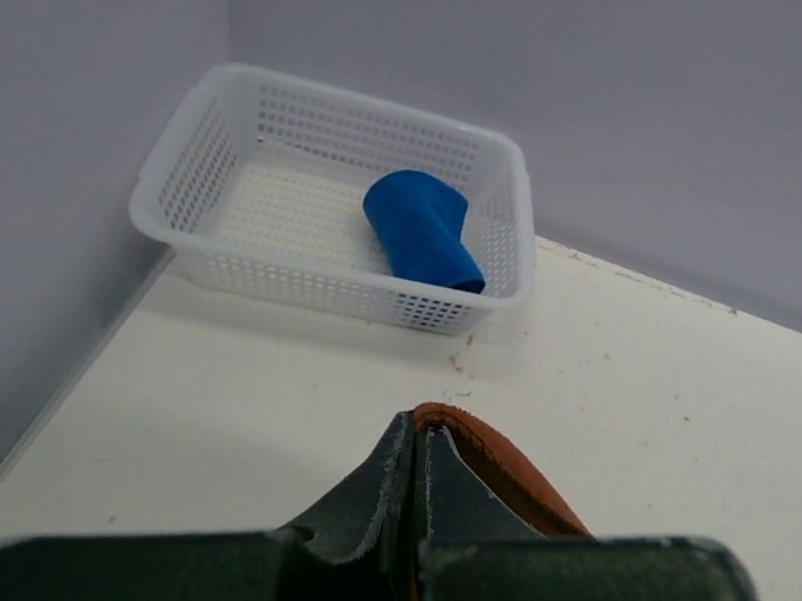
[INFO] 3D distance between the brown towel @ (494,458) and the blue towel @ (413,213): 45.4 cm
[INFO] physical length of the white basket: 35.1 cm
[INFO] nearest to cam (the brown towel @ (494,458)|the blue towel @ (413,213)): the brown towel
